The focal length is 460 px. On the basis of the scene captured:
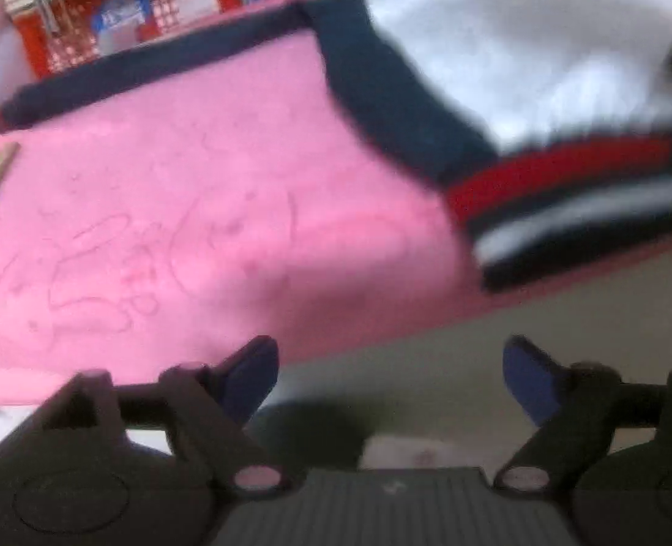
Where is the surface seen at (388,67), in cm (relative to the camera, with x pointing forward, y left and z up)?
(25.1, -3.0, 12.3)

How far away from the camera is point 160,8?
1.772ft

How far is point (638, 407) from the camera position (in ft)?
0.239

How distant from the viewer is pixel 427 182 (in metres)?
0.174

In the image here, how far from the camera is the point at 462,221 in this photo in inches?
6.34

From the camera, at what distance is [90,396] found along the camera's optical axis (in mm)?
85

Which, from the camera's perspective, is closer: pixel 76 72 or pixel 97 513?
pixel 97 513

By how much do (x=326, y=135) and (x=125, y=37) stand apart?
0.517 m

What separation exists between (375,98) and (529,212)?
0.110 metres

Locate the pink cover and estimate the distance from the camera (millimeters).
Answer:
(161, 205), 219 millimeters

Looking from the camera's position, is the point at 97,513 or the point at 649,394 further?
the point at 649,394

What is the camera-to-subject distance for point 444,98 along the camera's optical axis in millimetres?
204

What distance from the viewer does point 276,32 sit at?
370 millimetres

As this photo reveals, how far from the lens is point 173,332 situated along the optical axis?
0.563 ft

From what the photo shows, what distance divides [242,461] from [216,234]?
13.8 centimetres

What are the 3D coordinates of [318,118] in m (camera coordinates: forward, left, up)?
(0.251, 0.011, 0.088)

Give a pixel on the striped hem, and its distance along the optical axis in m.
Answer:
(571, 193), 0.150 m

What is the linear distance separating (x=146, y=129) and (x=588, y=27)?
34.1 cm

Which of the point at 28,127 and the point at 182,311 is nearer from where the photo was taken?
the point at 182,311
